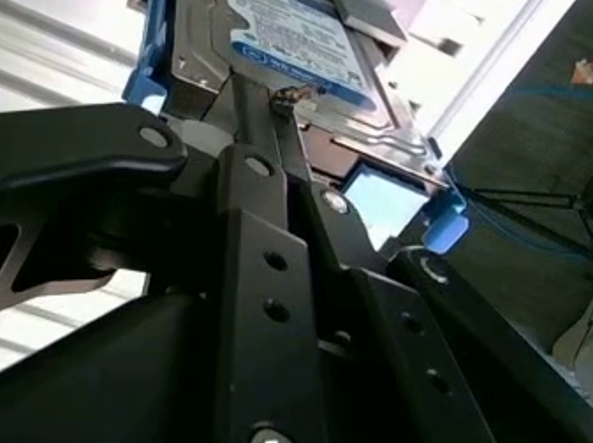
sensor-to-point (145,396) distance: 7.3 centimetres
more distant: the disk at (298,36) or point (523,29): Point (523,29)
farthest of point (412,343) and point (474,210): Point (474,210)
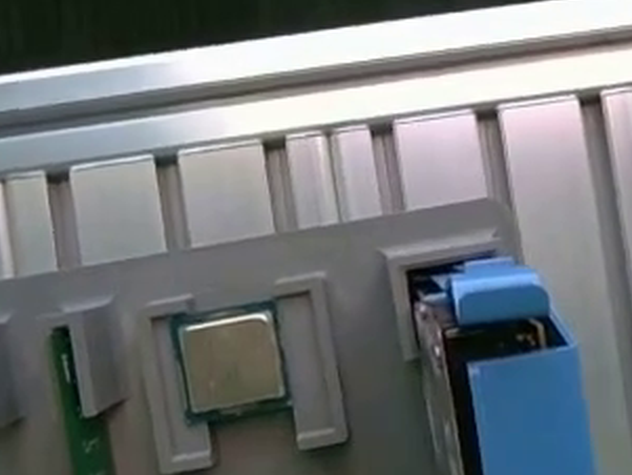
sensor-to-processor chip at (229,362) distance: 29.2 centimetres
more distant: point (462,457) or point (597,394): Point (597,394)
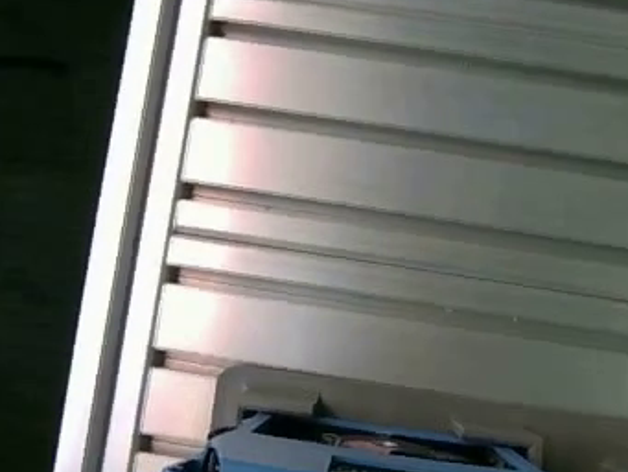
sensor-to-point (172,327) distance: 34.1 centimetres
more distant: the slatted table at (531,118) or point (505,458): The slatted table at (531,118)
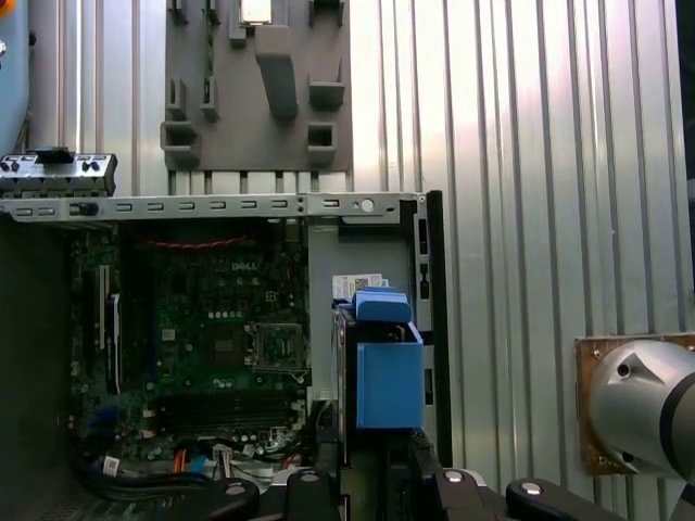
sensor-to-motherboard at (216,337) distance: 45.4 centimetres
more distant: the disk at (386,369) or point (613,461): Point (613,461)
